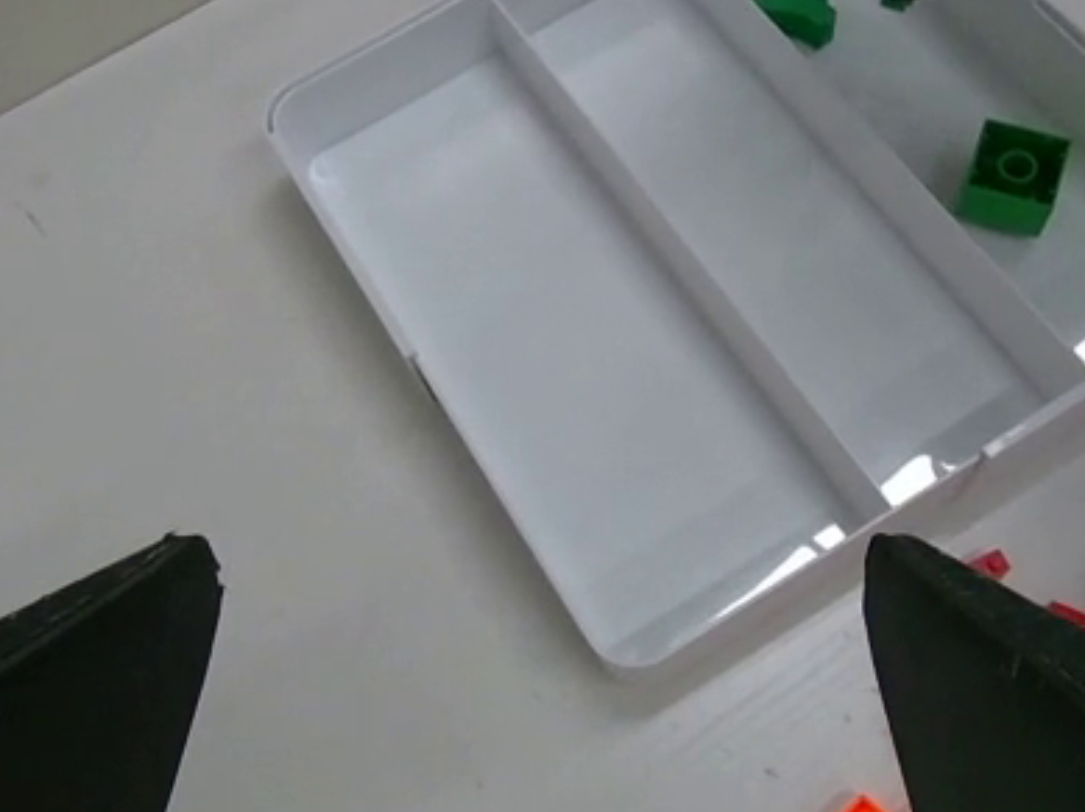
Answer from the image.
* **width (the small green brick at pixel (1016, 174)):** 0.032 meters
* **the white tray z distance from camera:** 0.417 meters
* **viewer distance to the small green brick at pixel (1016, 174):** 0.400 meters
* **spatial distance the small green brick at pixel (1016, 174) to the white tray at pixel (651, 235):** 0.136 meters
